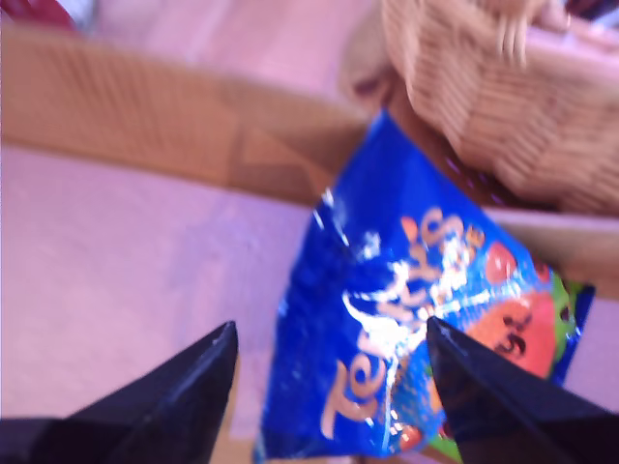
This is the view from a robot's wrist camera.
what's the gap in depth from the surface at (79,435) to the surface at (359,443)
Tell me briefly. Roughly 3 inches farther from the camera.
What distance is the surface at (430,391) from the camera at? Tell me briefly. The camera is 6 inches from the surface at (430,391).
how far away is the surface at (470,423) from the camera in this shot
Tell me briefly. It's roughly 4 inches from the lens.
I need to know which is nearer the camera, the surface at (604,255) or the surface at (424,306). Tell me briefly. That's the surface at (424,306).
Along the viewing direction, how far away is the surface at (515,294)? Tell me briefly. That's 7 inches.
